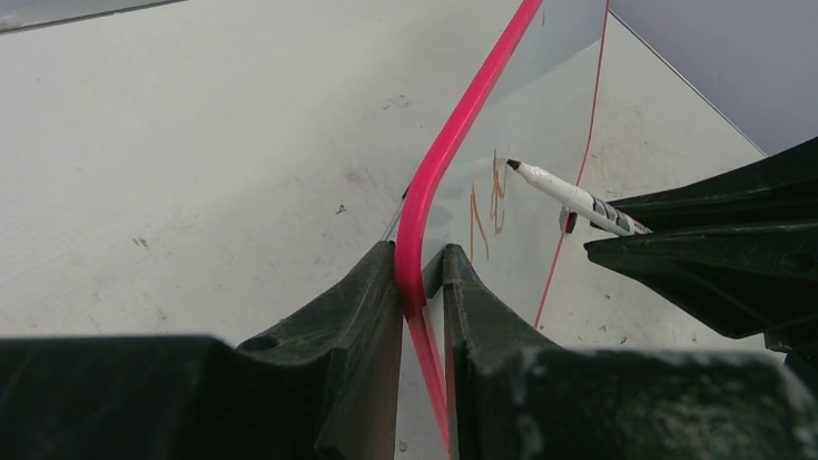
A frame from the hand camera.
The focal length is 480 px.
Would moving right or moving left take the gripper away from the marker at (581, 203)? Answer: left
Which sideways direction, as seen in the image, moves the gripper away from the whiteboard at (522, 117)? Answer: left
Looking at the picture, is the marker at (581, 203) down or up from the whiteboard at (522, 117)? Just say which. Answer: down
